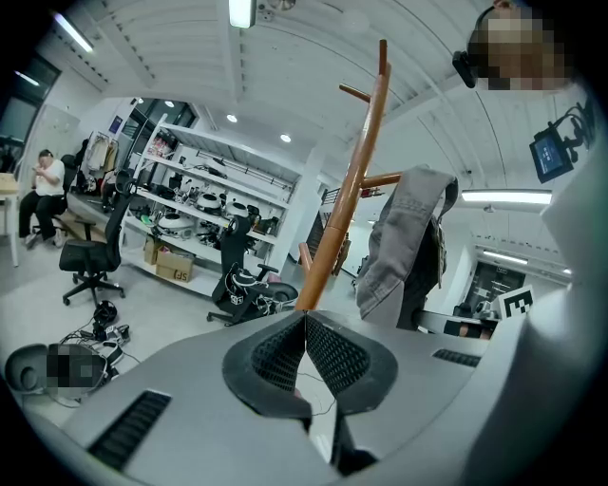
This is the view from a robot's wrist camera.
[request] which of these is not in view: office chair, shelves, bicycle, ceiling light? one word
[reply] Bicycle
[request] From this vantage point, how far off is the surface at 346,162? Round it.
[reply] ~8 ft
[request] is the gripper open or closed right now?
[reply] The gripper looks closed, with its two black fingertips meeting at the tips.
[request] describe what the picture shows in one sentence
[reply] A fisheye view from a gripper in a white workshop shows a brown wooden rack with a grey garment hanging on it, with office chairs, loaded shelves and a person sitting in the background.
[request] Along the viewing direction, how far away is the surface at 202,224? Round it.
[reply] ~13 ft
